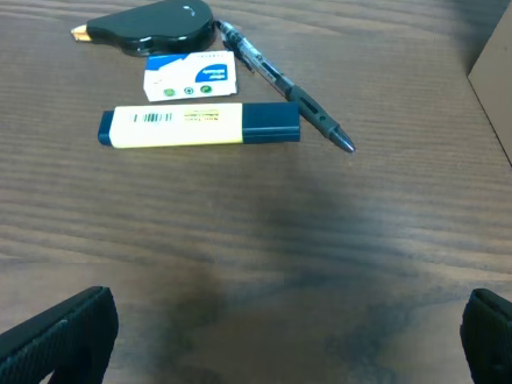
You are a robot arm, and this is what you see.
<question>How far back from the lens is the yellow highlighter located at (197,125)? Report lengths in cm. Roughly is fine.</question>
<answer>22 centimeters</answer>
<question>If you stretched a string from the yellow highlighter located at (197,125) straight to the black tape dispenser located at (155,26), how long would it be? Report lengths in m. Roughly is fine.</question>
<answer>0.09 meters</answer>
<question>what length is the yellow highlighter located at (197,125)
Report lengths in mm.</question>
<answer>115 millimeters</answer>
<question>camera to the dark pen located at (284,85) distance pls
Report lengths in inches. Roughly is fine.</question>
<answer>10 inches</answer>
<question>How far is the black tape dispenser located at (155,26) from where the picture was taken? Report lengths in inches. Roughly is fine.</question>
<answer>10 inches</answer>
